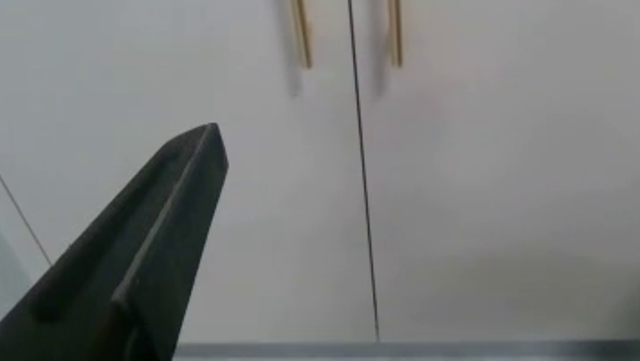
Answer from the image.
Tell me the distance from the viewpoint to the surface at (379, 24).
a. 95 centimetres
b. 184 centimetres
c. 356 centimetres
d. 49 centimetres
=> d
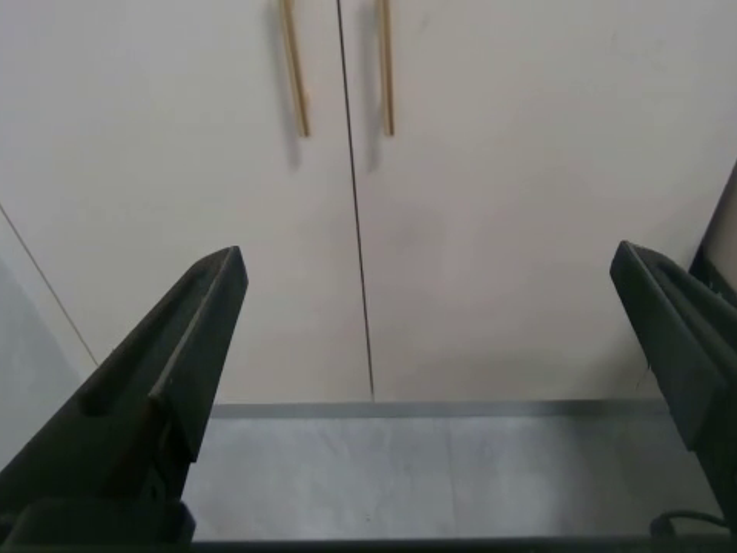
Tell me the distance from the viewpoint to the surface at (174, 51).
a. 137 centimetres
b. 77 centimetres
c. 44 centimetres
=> c
